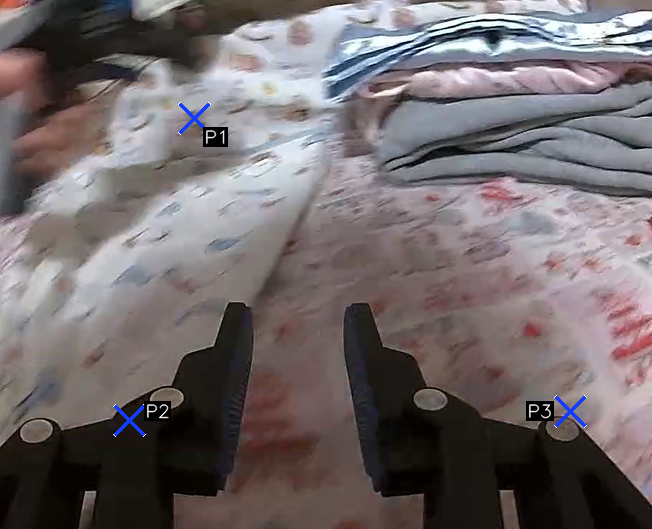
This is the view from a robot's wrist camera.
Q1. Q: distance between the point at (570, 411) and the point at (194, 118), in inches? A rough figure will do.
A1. 20 inches

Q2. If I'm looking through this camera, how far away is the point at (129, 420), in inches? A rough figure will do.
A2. 3 inches

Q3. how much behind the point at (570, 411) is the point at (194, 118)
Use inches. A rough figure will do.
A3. 14 inches

